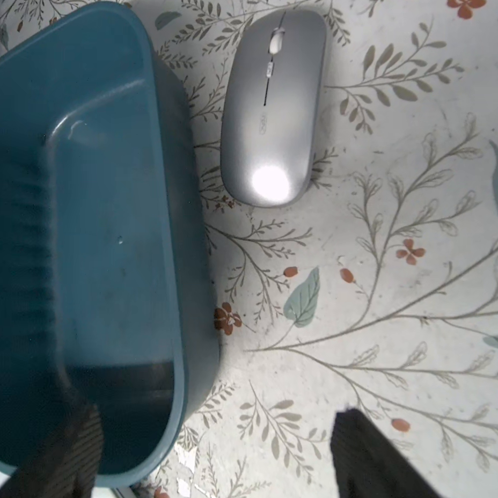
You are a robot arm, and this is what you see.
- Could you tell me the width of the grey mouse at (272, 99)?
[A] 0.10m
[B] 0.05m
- B
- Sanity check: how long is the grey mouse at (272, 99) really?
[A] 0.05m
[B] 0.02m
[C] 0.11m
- C
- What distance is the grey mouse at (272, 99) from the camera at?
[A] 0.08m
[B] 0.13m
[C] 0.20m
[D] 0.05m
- C
